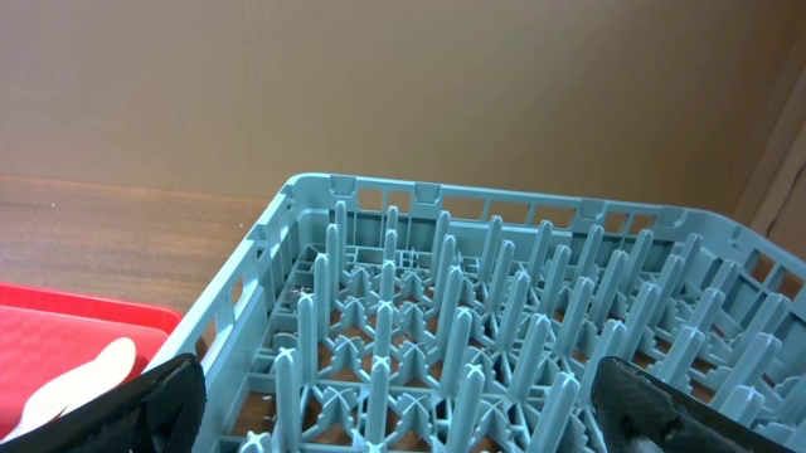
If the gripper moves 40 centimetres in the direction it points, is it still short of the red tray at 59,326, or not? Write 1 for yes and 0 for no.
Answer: 0
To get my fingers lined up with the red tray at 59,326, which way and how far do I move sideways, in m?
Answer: left 0.289
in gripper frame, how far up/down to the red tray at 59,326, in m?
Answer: down 0.149
